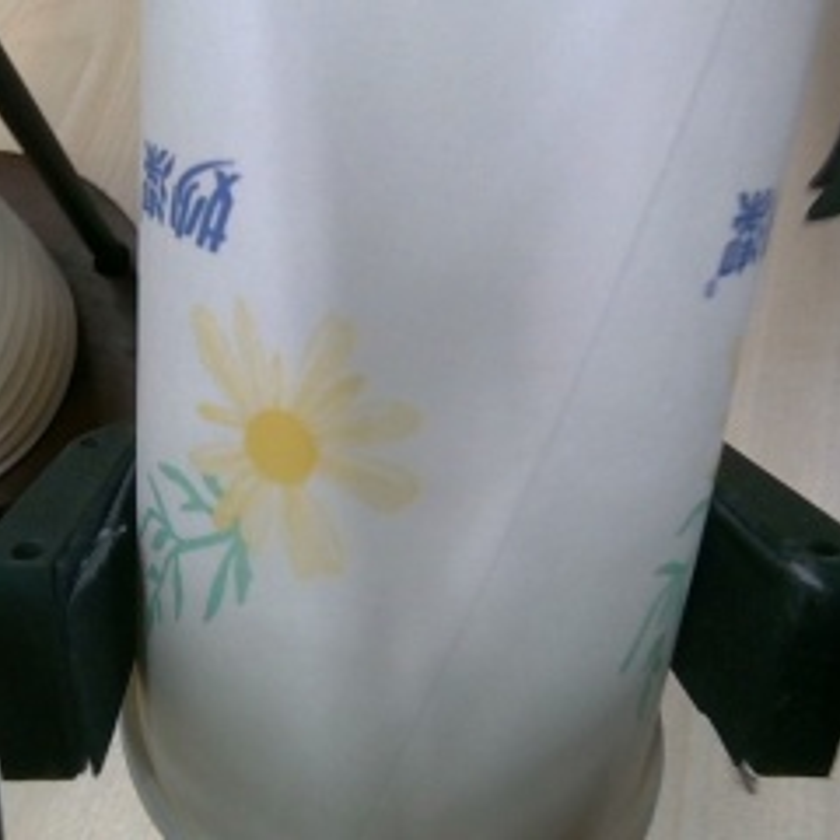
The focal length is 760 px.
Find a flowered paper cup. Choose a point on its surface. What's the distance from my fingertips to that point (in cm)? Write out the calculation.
Where the fingertips would meet: pixel (380, 470), depth: about 11.4 cm
Flowered paper cup: pixel (456, 215), depth: about 4.4 cm
Forward = object depth - fingertip depth = 4.4 - 11.4 = -7.0 cm
Right of the fingertips: about -0.1 cm
Down from the fingertips: about -1.9 cm
Distance = sqrt(forward^2 + right^2 + down^2) = sqrt((-7.0)^2 + (-0.1)^2 + (-1.9)^2) = 7.3 cm
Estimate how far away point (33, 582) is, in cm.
6.1
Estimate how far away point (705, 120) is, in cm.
4.4
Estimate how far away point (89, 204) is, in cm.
15.2
